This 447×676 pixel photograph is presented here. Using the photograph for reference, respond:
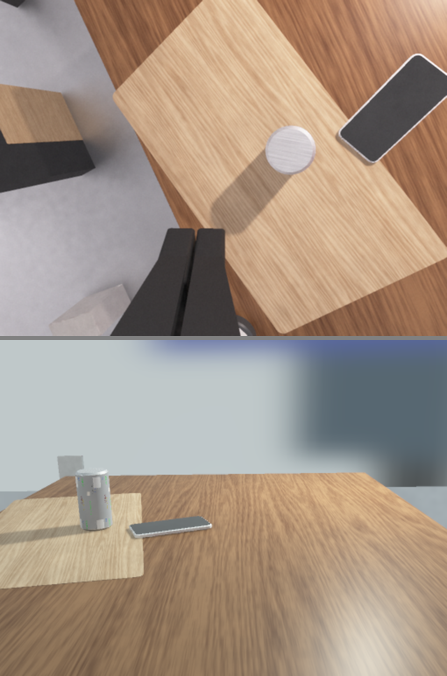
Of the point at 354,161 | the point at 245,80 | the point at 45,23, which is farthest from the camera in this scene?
the point at 45,23

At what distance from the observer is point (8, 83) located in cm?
186.3

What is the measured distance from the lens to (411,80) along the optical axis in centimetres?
41.3

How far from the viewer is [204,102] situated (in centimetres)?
51.7

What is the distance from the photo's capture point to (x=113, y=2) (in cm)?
54.2

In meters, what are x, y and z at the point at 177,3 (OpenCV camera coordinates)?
(-0.086, -0.302, 0.506)

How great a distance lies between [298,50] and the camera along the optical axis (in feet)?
1.51

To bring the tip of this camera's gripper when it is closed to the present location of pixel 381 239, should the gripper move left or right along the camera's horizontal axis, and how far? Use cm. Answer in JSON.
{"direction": "right", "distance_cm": 27.6}

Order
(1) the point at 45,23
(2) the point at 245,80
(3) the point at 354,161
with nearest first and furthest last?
(3) the point at 354,161 < (2) the point at 245,80 < (1) the point at 45,23

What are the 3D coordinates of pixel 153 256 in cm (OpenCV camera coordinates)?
(-44.1, 56.0, 172.7)

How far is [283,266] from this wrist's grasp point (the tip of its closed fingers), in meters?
0.47

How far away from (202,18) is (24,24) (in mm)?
1886

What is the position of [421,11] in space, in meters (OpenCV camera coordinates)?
(0.292, -0.230, 0.405)

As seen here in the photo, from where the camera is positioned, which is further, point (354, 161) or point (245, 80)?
point (245, 80)

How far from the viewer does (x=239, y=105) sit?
49.9 centimetres

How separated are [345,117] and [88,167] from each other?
162.2 centimetres

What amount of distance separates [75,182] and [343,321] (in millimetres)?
1790

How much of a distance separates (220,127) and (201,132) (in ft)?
0.13

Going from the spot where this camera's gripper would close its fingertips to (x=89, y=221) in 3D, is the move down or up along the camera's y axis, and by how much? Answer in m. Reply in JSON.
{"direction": "down", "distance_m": 0.329}

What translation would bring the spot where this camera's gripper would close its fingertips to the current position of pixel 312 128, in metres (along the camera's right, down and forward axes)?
(0.161, -0.095, 0.373)

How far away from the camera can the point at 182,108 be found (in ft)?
1.74

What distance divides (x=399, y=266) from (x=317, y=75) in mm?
347

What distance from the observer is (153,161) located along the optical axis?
0.57 metres

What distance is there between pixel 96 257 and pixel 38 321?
0.83 m

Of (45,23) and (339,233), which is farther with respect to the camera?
(45,23)

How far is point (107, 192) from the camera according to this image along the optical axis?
5.763 ft
